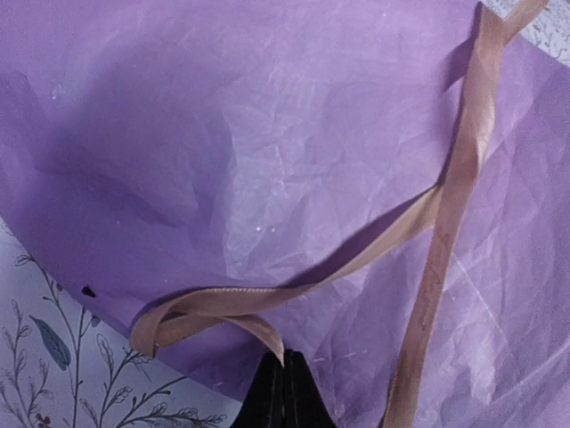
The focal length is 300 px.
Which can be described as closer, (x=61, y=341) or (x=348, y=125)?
(x=348, y=125)

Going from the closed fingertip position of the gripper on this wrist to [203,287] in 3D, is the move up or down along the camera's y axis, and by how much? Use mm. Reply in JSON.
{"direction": "up", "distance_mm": 28}

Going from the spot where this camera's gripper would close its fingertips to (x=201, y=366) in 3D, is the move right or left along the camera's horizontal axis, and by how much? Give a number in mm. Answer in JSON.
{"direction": "left", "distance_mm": 30}

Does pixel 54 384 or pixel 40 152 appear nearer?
pixel 40 152

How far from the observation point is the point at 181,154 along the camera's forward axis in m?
0.087

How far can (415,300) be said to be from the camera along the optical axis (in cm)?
8.7

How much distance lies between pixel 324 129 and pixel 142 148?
2.26 inches

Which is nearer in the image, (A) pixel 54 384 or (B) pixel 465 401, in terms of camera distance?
(B) pixel 465 401

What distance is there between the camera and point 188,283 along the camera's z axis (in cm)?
9.1

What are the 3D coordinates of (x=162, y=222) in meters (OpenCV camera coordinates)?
(-0.038, 0.004, 0.090)

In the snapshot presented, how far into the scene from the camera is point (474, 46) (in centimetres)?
8.9

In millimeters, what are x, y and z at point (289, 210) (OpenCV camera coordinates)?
(2, 0, 92)

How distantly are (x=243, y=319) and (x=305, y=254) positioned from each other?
2.8cm

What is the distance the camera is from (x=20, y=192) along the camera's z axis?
0.096 meters

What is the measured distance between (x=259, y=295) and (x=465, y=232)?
0.069 m

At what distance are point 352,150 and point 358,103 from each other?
0.016 meters

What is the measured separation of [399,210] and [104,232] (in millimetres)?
98

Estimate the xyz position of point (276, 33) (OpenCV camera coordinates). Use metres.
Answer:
(-0.002, -0.058, 0.089)

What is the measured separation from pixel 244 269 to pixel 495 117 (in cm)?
10.2

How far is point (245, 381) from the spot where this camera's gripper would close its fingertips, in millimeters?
17

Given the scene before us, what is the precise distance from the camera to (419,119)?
0.303ft

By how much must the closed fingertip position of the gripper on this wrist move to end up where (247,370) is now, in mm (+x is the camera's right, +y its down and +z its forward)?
(-13, 4, 2)

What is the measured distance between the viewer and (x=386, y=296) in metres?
0.090

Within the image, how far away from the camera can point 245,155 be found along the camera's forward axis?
0.089 metres

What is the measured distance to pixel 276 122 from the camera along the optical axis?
91mm
